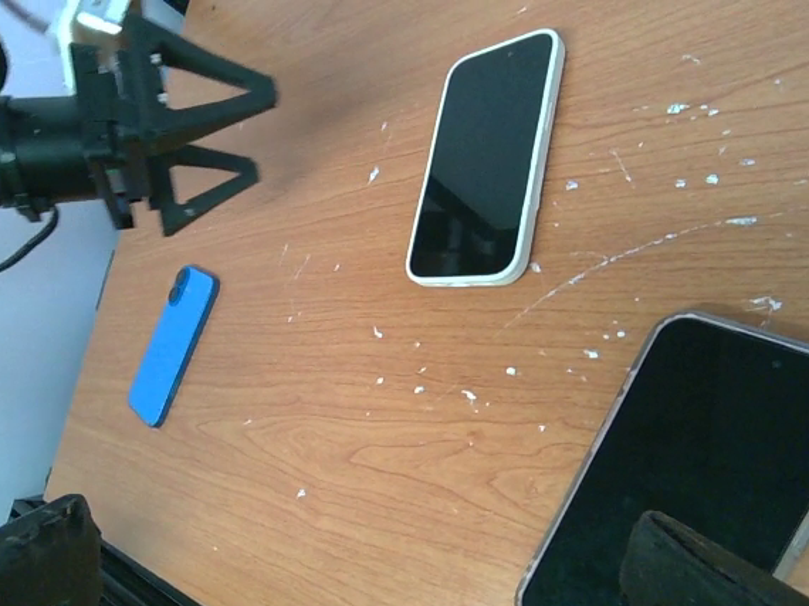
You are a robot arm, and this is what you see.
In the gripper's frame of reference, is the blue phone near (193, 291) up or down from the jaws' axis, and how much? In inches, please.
down 4.9 inches
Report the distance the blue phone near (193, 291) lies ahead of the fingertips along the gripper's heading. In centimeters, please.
~39.6 centimeters
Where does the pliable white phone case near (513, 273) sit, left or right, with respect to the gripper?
right
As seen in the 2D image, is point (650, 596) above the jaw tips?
no
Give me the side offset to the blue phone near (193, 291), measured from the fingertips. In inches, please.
left 6.1 inches
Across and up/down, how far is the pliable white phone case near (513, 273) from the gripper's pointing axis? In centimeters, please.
right 7.7 centimeters; down 3.0 centimeters
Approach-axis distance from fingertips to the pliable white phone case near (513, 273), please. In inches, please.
~7.9 inches
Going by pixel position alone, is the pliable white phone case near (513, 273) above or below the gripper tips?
above
